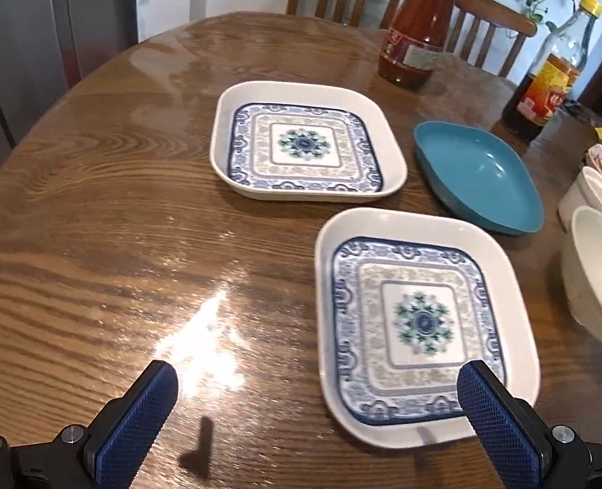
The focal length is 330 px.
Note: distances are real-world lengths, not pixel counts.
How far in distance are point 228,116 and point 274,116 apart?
4.1 cm

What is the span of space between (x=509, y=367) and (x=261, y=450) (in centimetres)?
16.3

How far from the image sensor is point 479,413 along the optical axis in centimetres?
8.5

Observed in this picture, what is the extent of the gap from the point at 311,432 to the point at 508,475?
108 mm

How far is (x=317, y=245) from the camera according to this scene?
0.639ft

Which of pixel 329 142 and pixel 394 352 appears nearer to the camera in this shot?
pixel 394 352

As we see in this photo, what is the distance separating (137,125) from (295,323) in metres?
0.22

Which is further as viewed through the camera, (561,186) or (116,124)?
(561,186)

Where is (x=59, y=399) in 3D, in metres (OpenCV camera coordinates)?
(-0.134, 0.081, 0.132)

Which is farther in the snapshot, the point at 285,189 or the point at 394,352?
the point at 285,189

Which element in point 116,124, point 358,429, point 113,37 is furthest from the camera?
point 113,37

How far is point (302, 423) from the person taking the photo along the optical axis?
0.498ft

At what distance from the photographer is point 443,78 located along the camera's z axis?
1.408 ft

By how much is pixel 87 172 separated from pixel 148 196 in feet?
0.22

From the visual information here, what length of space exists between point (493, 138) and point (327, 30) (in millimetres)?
327

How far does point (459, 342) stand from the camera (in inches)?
7.29

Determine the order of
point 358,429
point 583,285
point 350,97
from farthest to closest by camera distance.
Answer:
point 350,97, point 583,285, point 358,429

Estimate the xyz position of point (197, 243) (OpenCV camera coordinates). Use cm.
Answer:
(-6.5, -0.1, 20.3)

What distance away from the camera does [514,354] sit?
7.12 inches

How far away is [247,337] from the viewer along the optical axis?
0.17 meters

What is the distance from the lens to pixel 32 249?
17.8 centimetres

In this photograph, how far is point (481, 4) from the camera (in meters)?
0.82

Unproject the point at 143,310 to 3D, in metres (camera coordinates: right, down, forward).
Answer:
(-0.090, 0.036, 0.172)
